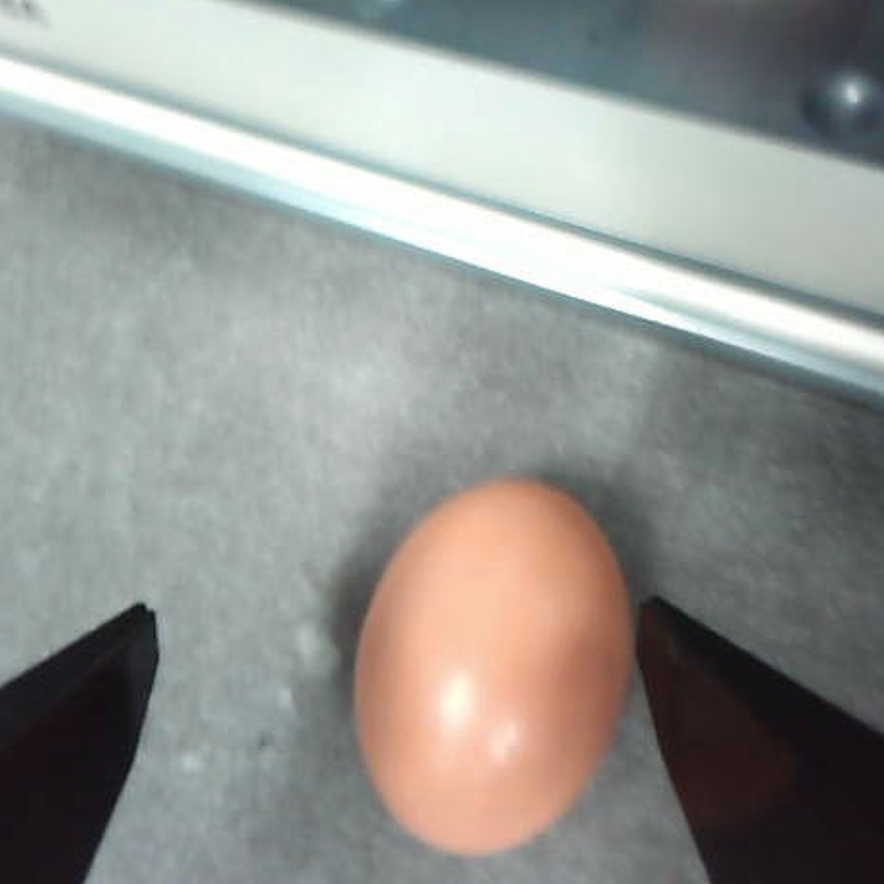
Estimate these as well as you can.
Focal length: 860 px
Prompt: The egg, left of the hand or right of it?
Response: Right

